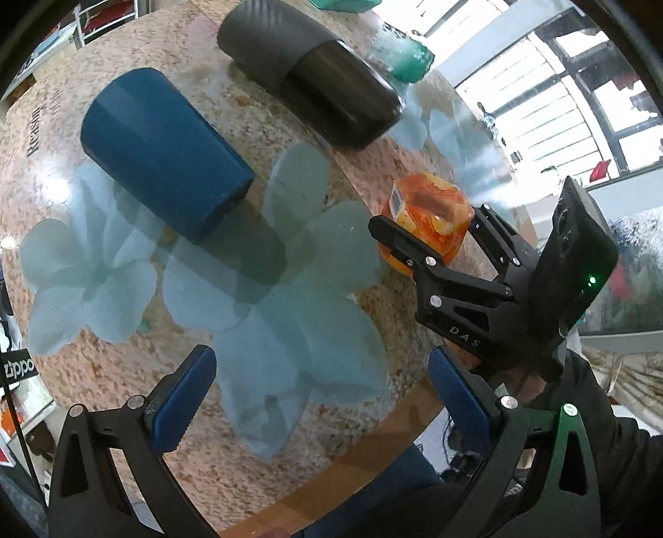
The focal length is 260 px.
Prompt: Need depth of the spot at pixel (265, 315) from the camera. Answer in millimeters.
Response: about 173 mm

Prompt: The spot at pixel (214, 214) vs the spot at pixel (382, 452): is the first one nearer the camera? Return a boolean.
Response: true

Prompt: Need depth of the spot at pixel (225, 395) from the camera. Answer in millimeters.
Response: about 156 mm

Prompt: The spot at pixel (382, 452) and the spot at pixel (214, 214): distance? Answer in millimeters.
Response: about 242 mm

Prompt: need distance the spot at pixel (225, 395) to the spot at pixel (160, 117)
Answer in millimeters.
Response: about 182 mm

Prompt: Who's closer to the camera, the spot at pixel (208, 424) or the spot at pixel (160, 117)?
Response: the spot at pixel (160, 117)

